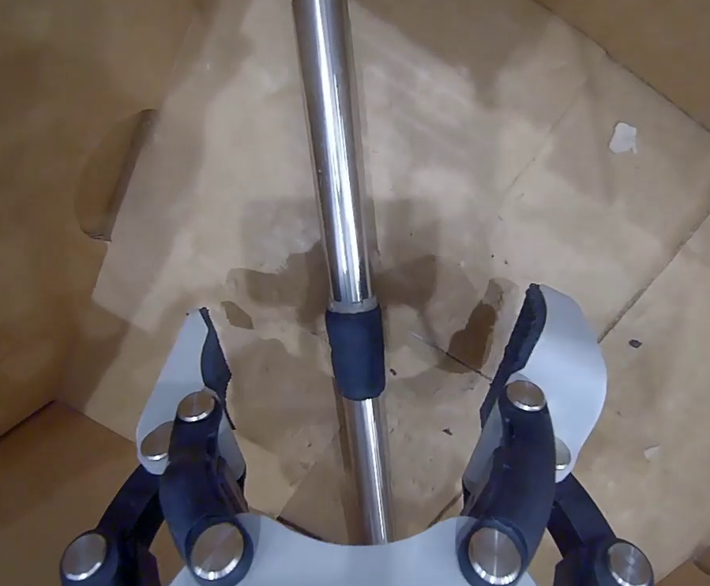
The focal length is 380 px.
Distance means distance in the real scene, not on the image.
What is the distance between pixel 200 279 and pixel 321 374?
0.067 meters

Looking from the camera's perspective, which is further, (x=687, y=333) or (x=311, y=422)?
(x=311, y=422)

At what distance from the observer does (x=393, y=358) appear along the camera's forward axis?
0.538ft

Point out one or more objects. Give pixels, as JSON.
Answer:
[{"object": "silver metal rod", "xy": [333, 151]}]

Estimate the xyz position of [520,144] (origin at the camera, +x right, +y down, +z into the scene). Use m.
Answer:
(0.058, -0.053, 0.134)

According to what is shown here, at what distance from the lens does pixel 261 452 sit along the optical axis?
0.189 meters

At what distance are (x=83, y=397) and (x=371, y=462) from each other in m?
0.150

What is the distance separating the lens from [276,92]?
142 millimetres

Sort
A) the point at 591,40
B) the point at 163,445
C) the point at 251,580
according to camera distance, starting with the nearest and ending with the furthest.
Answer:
the point at 251,580
the point at 163,445
the point at 591,40

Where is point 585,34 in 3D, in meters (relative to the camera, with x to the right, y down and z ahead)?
(0.077, -0.088, 0.121)

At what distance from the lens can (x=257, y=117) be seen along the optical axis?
0.477ft

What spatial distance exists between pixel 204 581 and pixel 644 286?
6.58 inches

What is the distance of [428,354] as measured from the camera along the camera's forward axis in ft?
0.530

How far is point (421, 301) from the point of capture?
0.155 m

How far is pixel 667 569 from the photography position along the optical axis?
6.73 inches

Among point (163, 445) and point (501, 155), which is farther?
point (501, 155)

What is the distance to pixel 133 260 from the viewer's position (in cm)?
16.9

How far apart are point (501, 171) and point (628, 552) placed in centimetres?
11.8
